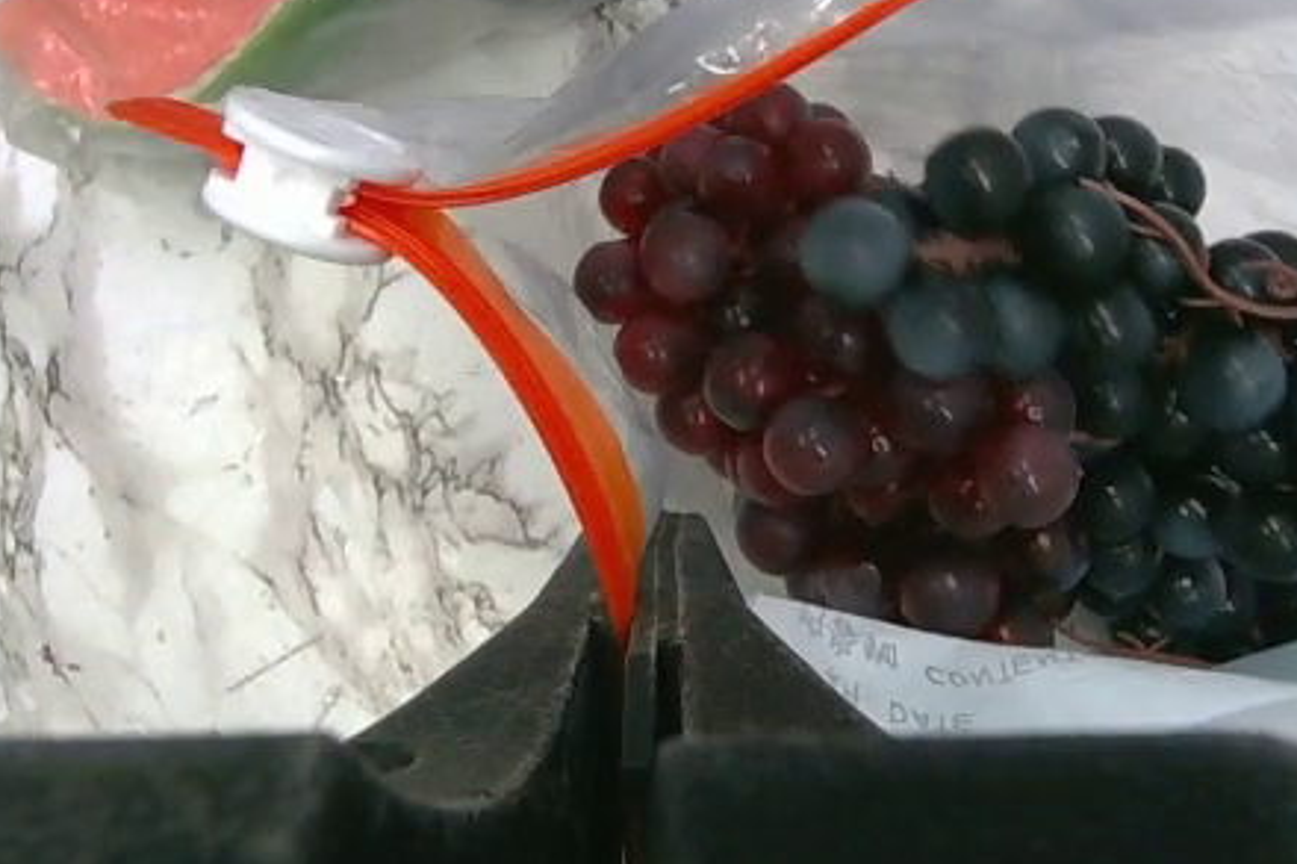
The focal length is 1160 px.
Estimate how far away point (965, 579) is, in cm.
21.7
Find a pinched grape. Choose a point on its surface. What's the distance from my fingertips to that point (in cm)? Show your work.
Where the fingertips would meet: pixel (644, 528), depth ≈ 14.9 cm
Pinched grape: pixel (853, 246), depth ≈ 20.8 cm
Ahead = object depth - fingertip depth = 20.8 - 14.9 = 5.9 cm
Right of the fingertips ≈ 3.5 cm
Down from the fingertips ≈ -4.3 cm
Straight-line distance = √(ahead² + right² + down²) = √(5.9² + 3.5² + (-4.3)²) = 8.1 cm
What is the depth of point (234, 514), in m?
0.35
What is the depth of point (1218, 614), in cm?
23.9
